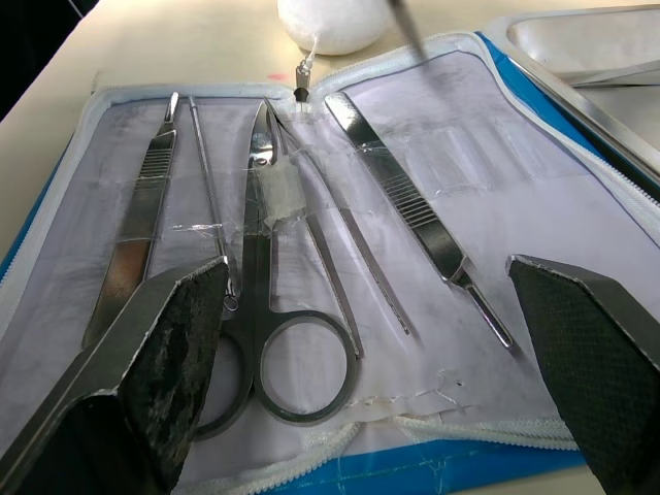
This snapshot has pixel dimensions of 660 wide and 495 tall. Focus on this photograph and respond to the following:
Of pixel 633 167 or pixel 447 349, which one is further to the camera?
pixel 633 167

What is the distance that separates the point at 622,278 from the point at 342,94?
0.368 feet

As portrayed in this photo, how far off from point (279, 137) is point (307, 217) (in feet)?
0.135

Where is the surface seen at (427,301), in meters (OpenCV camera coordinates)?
(0.023, 0.014, 0.097)

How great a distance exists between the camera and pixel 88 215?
0.114 meters

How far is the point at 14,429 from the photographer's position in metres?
0.074

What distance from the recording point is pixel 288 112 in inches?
6.01

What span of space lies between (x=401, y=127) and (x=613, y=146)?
2.57 inches

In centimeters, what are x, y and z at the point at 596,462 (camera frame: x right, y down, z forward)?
(4.3, 3.5, 6.5)

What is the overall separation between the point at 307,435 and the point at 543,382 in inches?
1.91

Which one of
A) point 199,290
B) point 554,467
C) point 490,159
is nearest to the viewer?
point 554,467

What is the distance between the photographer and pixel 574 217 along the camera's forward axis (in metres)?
0.107

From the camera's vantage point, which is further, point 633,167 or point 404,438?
point 633,167

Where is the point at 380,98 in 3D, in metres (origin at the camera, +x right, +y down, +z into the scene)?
(0.019, -0.056, 0.156)

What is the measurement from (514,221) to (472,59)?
3.57 inches

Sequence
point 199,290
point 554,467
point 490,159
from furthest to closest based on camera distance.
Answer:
point 490,159 > point 199,290 > point 554,467

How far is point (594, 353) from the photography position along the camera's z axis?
66 mm

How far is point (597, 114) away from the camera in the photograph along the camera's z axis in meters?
0.135

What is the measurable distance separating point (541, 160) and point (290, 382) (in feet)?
0.323

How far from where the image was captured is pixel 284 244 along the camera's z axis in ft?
0.354

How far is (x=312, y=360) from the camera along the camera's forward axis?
0.293ft

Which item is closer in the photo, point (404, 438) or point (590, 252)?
point (404, 438)

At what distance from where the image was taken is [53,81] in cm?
18.2
